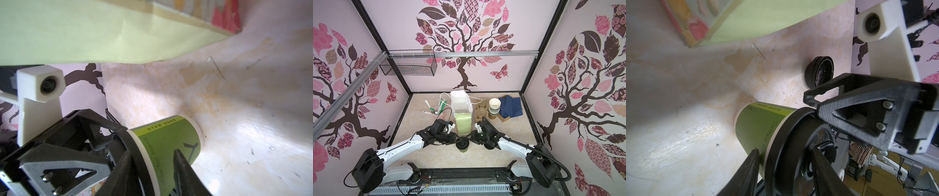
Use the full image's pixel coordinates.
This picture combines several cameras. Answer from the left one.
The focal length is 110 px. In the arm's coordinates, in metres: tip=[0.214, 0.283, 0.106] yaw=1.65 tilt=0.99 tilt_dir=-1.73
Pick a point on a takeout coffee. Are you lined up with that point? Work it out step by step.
Takeout coffee: pixel (169, 141)
Going straight down, the gripper lands at: (210, 121)
Offset right in the image ~ -0.011 m
Offset up in the image ~ -0.007 m
Image right, in the arm's axes = (cos(yaw), sin(yaw)) = (cos(1.65), sin(1.65)) = (-0.079, 0.997)
Image up, in the arm's axes = (-sin(yaw), cos(yaw)) = (-0.997, -0.079)
Move = offset right * image right + offset up * image up = -0.011 * (-0.079, 0.997) + (-0.007) * (-0.997, -0.079) = (0.008, -0.010) m
New position = tip + move = (0.214, 0.283) + (0.008, -0.010) = (0.222, 0.273) m
Length of the move = sqrt(0.008**2 + (-0.010)**2) = 0.013 m
Lined up (within 0.02 m)? 0.013 < 0.02, so yes
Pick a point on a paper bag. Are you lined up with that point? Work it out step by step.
Paper bag: pixel (85, 33)
Going straight down, the gripper lands at: (210, 121)
Offset right in the image ~ 0.002 m
Offset up in the image ~ 0.084 m
Image right, in the arm's axes = (cos(yaw), sin(yaw)) = (cos(1.65), sin(1.65)) = (-0.079, 0.997)
Image up, in the arm's axes = (-sin(yaw), cos(yaw)) = (-0.997, -0.079)
Move = offset right * image right + offset up * image up = 0.002 * (-0.079, 0.997) + 0.084 * (-0.997, -0.079) = (-0.084, -0.005) m
New position = tip + move = (0.214, 0.283) + (-0.084, -0.005) = (0.130, 0.278) m
Length of the move = sqrt((-0.084)**2 + (-0.005)**2) = 0.084 m
Lined up (within 0.02 m)? 0.084 >= 0.02, so no
